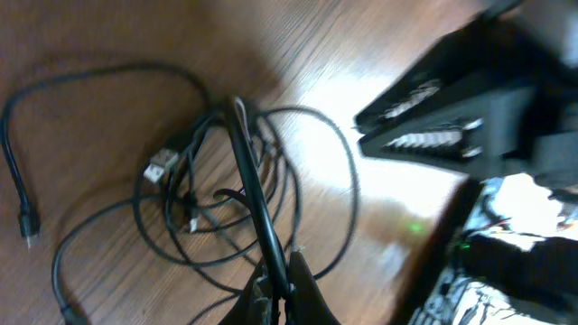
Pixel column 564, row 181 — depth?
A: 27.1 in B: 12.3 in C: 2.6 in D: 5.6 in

D

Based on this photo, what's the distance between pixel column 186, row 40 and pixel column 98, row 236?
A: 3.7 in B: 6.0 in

B

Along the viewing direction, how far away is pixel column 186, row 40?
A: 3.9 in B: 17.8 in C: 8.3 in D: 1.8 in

C

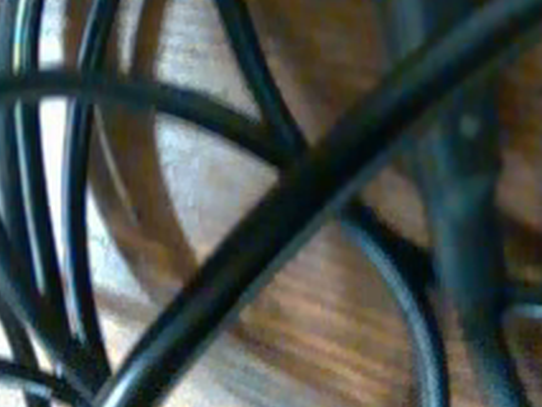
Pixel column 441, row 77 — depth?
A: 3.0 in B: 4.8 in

A

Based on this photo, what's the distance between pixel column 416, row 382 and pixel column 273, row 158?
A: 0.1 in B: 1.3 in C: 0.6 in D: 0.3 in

B

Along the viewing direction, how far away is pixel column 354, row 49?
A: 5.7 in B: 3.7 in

B

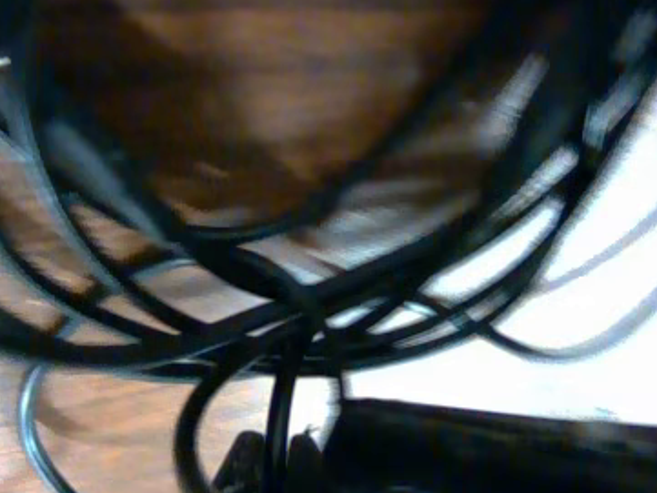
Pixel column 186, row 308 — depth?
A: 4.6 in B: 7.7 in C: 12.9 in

A

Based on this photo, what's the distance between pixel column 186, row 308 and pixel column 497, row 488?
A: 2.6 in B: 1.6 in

A

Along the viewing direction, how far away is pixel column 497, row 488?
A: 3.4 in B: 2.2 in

A

